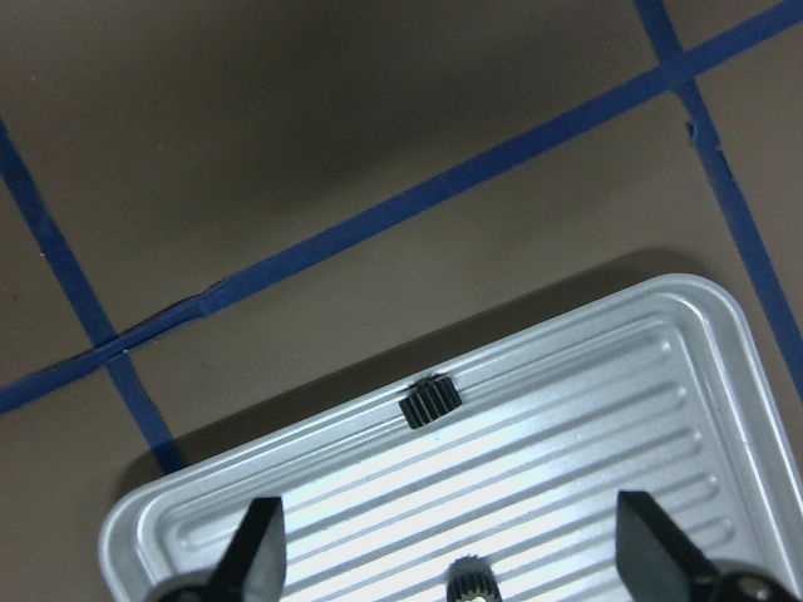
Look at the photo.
(1) Teleop check — nudging the hand 4.4 centimetres forward, would it still be short of the small black toothed gear?
Solution: yes
(2) how far left or right do the fingers have to go to be in line with the ribbed metal tray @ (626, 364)
Solution: Close to 7.3 centimetres right.
(3) How far should the hand move laterally to line up with the small black toothed gear?
Solution: 0.2 centimetres left or so.
(4) In this camera frame, is the small black toothed gear above or below where the gripper is pointing, i.e. should it move up or down?
Solution: Shift up.
(5) In the wrist-mounted camera's frame, is an up or a down shift needed to point at the ribbed metal tray?
Solution: I'd say up.
(6) How far in front of the end effector tip, along its axis, is the ribbed metal tray?
Solution: The ribbed metal tray is 6.6 centimetres ahead.
